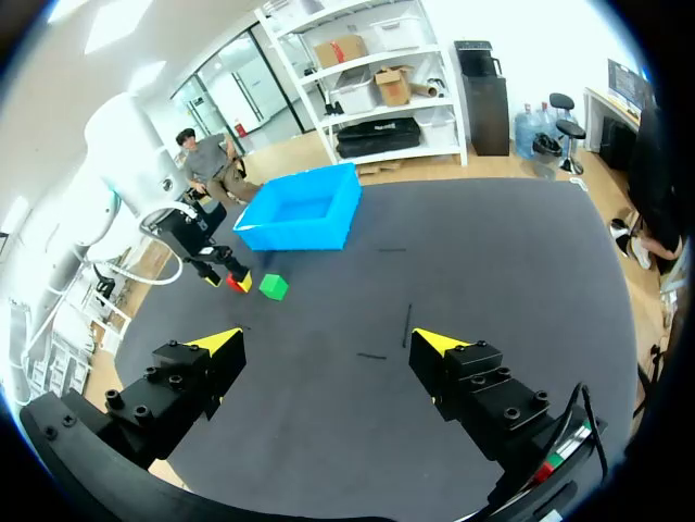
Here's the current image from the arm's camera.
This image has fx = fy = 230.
How far is the box near (x=301, y=210) from me, looking through this camera?
a. 50.8 cm b. 35.2 cm c. 24.4 cm
-> a
Which one is more distant from the lens: the spot at pixel (x=472, y=101) or the spot at pixel (x=339, y=384)?
a. the spot at pixel (x=339, y=384) b. the spot at pixel (x=472, y=101)
-> b
How far away does the spot at pixel (x=313, y=435) sit from the point where this was shot?
a. 10.1 cm b. 20.6 cm
-> b
what is the distance from camera to the spot at pixel (x=270, y=143) minus the distance to the spot at pixel (x=336, y=88)
a. 454.0 cm b. 236.2 cm
-> b
Let me check the distance from the spot at pixel (x=336, y=88) to the box near (x=301, y=210).
a. 137.9 cm b. 93.9 cm c. 202.5 cm d. 64.0 cm
-> a
Now find how far the spot at pixel (x=472, y=101) is from the spot at pixel (x=270, y=143).
a. 344.1 cm b. 227.1 cm c. 149.8 cm
-> a
